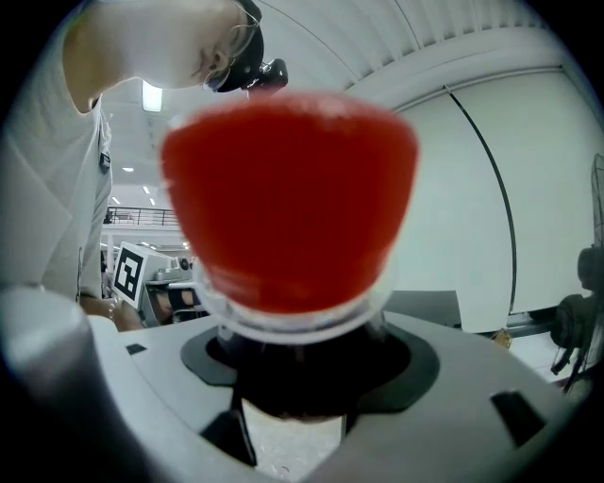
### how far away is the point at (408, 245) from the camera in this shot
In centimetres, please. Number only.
97.7

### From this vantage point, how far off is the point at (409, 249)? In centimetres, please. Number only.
97.4

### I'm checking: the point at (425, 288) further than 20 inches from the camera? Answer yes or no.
yes

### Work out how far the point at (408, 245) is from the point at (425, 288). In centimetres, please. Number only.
36.0

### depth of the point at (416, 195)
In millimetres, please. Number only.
898

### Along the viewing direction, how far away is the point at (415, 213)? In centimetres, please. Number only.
91.8

